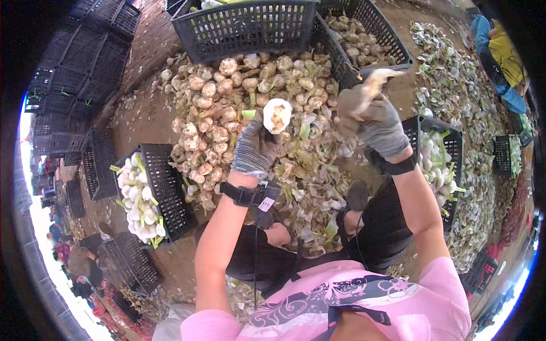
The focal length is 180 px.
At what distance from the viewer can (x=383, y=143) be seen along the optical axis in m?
0.229

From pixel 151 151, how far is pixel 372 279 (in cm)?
87.9

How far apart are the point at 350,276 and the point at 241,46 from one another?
79.7 centimetres

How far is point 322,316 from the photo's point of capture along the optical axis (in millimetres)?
194

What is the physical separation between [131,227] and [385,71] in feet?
3.267

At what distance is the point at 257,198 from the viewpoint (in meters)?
0.322

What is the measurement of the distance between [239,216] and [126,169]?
2.239ft

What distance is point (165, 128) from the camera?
75.7 cm

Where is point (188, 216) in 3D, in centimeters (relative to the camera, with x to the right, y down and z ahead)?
(-44.8, 20.5, 75.3)

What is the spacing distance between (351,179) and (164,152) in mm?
869

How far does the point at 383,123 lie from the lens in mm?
201

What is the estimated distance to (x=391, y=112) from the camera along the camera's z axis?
0.615 feet

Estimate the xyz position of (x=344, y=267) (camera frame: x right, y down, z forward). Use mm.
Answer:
(176, 255, 408)

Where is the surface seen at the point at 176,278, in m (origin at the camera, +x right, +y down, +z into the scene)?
(-0.773, 0.776, 0.957)

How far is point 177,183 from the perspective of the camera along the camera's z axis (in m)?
0.749

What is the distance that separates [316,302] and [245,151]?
0.278 meters

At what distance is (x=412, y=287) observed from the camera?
17.5 centimetres

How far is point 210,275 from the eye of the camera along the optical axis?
0.261 m
